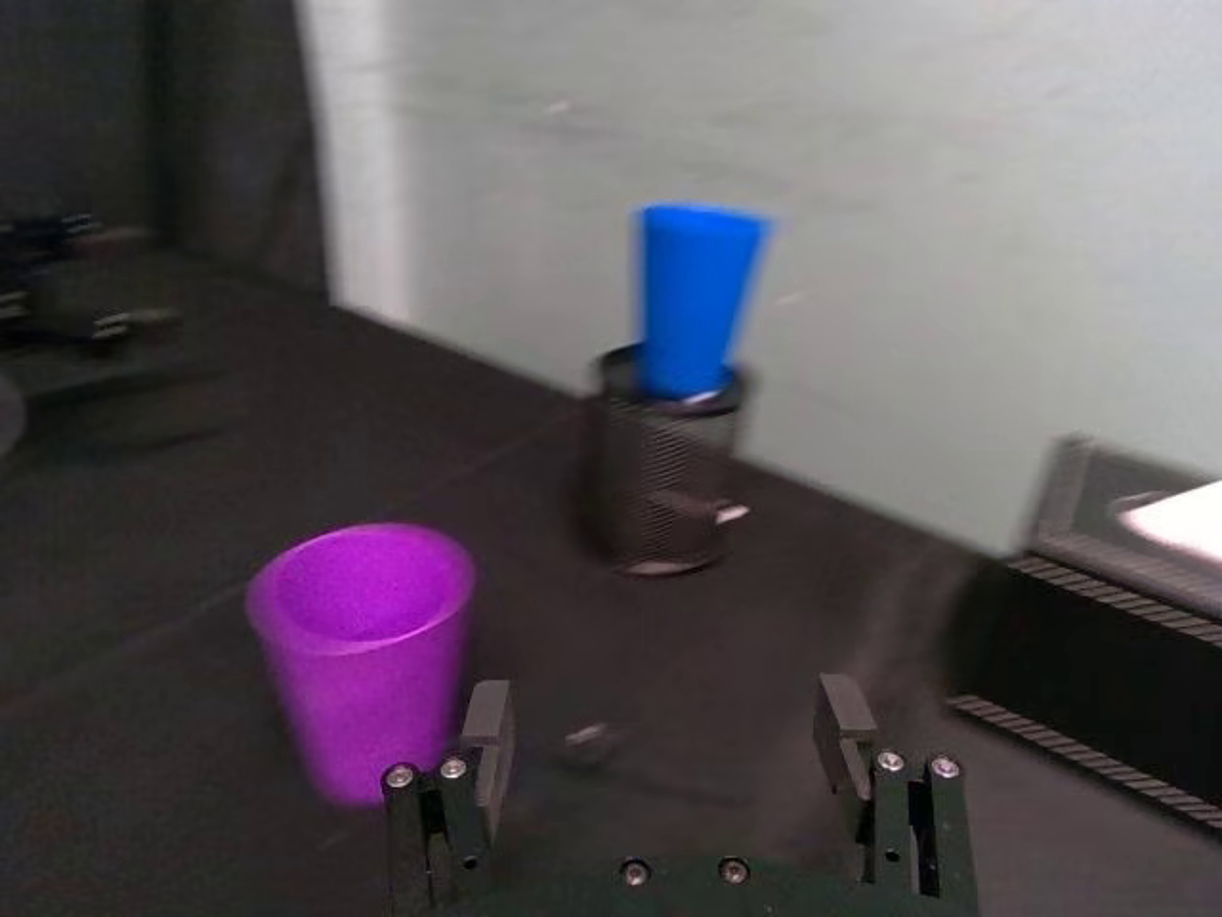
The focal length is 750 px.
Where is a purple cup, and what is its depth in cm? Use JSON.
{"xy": [358, 612], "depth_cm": 27.8}
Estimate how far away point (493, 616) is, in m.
0.36
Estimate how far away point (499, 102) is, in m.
0.89
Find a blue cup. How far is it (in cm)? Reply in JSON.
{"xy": [697, 249], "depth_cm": 33.1}
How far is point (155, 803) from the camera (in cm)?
25.6
